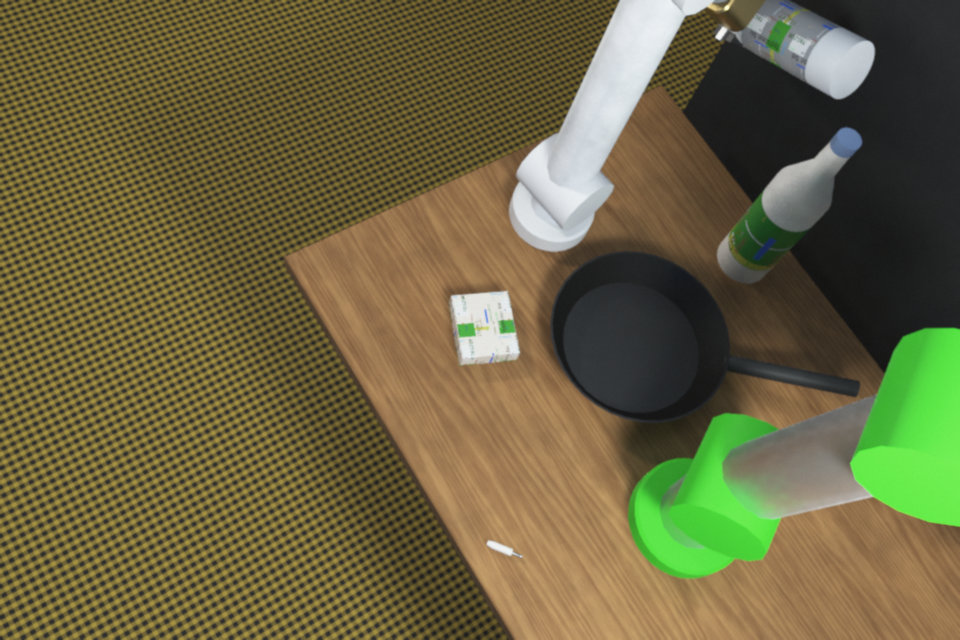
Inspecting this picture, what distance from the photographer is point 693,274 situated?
1376 mm

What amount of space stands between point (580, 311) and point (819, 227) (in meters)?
0.461

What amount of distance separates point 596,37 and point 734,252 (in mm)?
1437

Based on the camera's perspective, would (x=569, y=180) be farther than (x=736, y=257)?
No

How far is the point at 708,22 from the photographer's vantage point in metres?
2.710

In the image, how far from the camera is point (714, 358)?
51.05 inches

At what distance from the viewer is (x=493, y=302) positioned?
50.25 inches

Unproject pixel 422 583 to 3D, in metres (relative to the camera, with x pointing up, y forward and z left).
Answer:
(-0.526, 1.976, 0.115)

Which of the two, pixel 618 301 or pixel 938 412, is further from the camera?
pixel 618 301

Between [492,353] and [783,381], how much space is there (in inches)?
14.90

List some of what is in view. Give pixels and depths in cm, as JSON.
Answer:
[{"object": "box", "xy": [483, 328], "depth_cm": 125.9}, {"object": "bottle", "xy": [785, 211], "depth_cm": 122.1}]

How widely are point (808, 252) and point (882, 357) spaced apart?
19.8 cm

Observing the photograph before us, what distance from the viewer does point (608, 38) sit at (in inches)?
40.96

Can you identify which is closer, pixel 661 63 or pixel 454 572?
pixel 454 572

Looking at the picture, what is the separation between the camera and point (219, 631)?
1.877 meters

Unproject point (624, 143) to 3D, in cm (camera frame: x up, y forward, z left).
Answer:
(25.8, 144.7, -21.1)

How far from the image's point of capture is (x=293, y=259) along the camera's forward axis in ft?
4.211

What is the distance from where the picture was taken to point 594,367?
4.226ft
